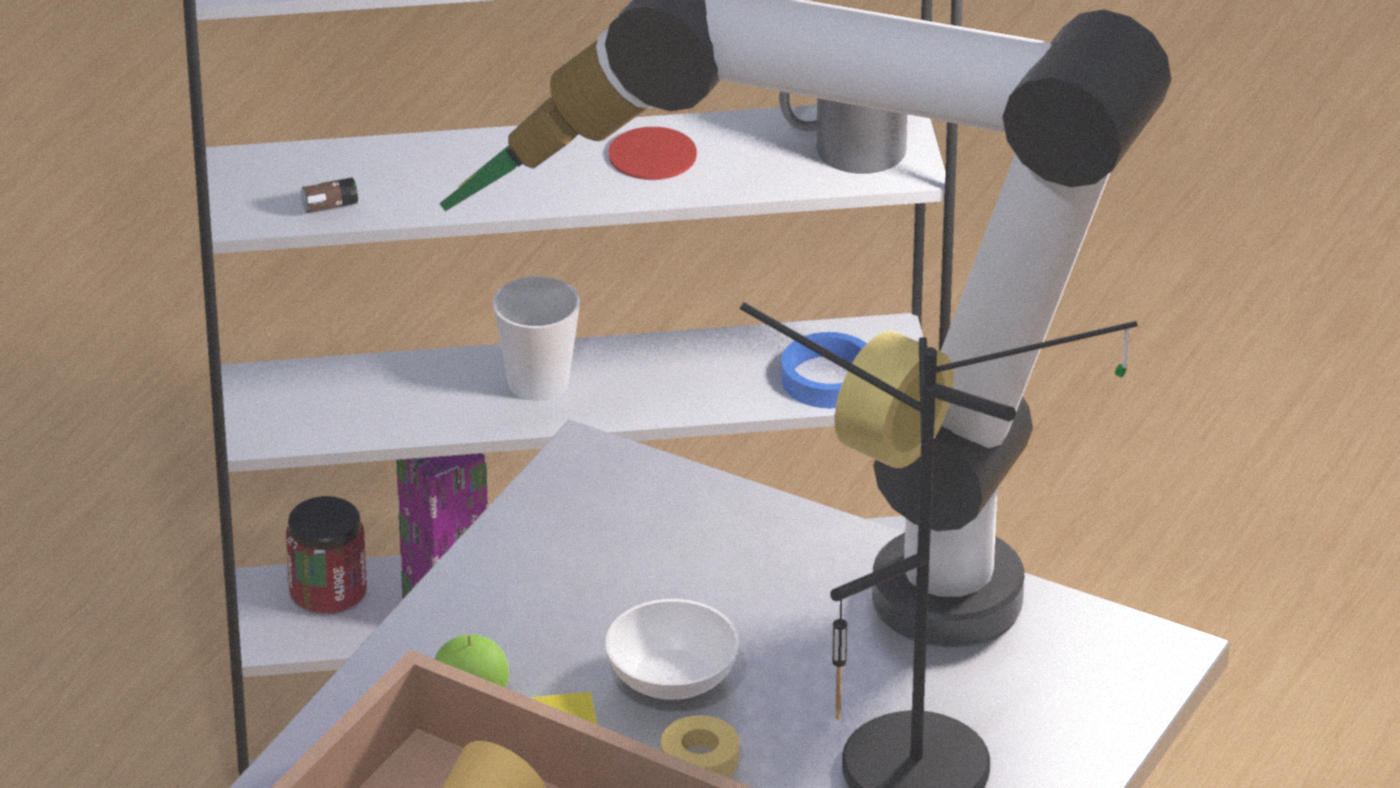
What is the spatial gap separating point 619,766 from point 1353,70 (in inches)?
101.61

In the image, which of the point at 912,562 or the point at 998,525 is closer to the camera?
the point at 912,562

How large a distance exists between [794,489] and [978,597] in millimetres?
1431

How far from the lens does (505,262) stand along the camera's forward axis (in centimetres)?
621.5

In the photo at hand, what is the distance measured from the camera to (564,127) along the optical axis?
4.38 meters

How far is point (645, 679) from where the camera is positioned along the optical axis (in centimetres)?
435.0

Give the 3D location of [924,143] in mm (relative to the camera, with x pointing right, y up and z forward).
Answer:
(219, 244, 4999)

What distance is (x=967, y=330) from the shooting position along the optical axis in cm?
426.6

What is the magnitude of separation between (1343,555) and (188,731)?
4.300ft

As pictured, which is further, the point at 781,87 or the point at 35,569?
the point at 35,569

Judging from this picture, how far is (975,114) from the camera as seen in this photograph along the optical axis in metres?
4.15

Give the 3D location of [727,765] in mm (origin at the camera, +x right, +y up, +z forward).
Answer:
(23, -311, 4301)

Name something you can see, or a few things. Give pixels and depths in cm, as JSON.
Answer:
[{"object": "bowl", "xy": [672, 648], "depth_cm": 443.5}]

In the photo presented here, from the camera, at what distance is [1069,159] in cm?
409.0

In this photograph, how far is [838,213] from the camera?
20.661 feet

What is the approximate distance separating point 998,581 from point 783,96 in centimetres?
69.0

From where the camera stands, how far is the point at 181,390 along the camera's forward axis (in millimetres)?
6012

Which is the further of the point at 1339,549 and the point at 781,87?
the point at 1339,549
